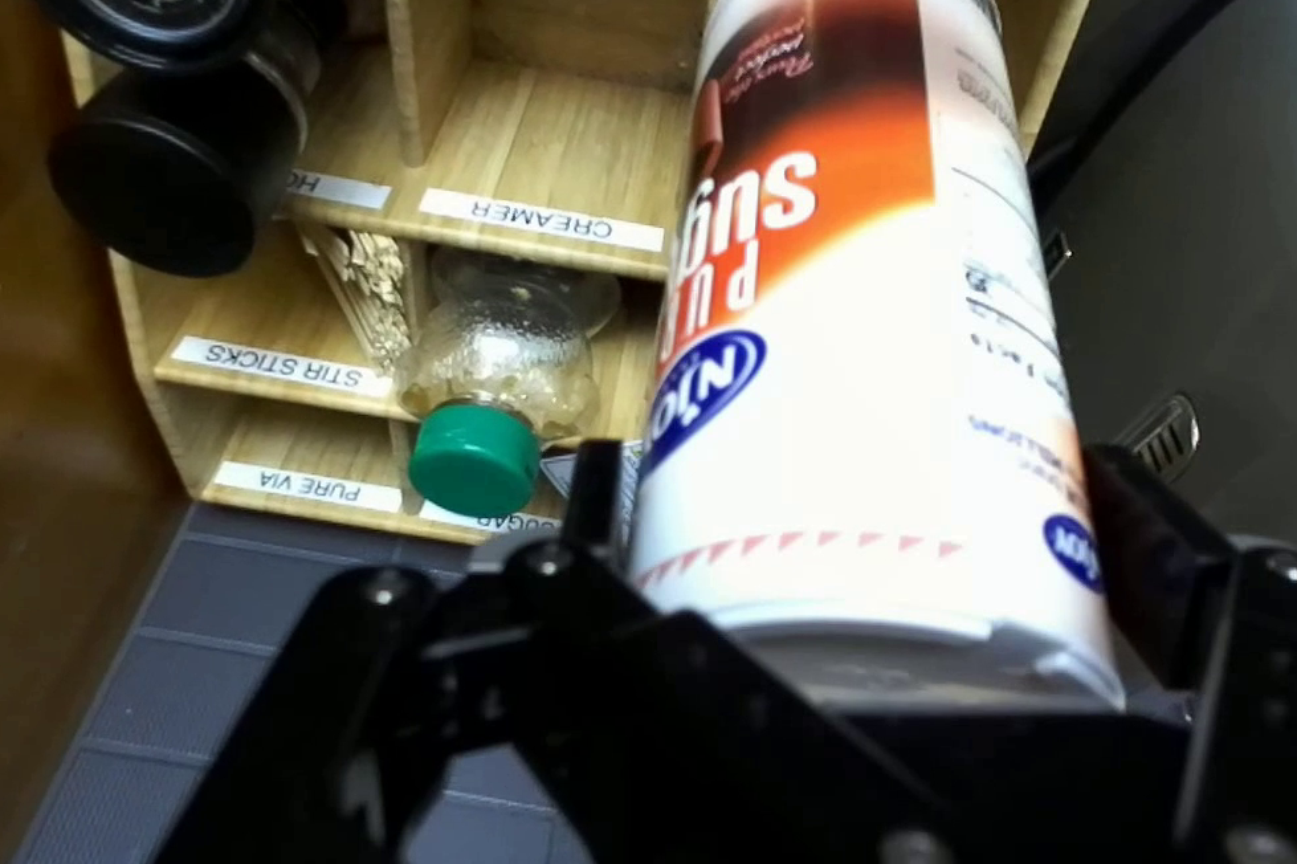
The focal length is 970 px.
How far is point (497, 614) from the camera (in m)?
0.114
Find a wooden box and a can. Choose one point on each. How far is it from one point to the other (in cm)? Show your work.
Wooden box: at (513, 104), depth ~ 37.4 cm
Can: at (861, 508), depth ~ 13.1 cm
Gap across the image ~ 15.3 cm
Depth gap = 37.4 - 13.1 = 24.3 cm
Total distance = sqrt(gap across the image**2 + depth gap**2) = sqrt(15.3**2 + 24.3**2) = 28.7 cm
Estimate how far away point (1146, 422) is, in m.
0.305
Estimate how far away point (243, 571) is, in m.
0.438
